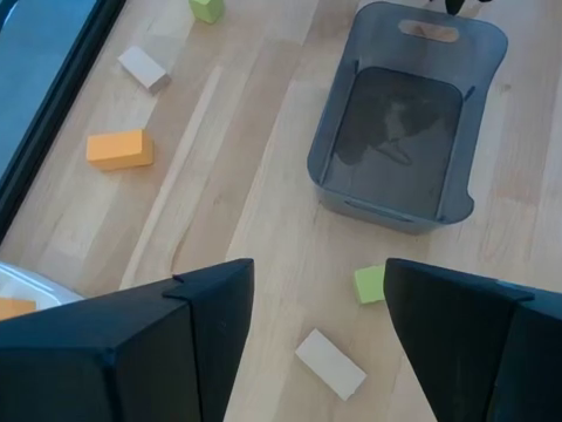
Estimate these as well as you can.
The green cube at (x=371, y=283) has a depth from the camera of 0.341m.
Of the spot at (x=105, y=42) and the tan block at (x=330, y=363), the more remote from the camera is the spot at (x=105, y=42).
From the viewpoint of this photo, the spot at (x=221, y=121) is 0.431m away.
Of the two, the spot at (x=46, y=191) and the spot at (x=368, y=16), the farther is the spot at (x=46, y=191).
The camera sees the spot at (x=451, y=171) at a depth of 0.383m.
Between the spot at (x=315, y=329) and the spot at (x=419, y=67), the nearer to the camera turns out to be the spot at (x=315, y=329).
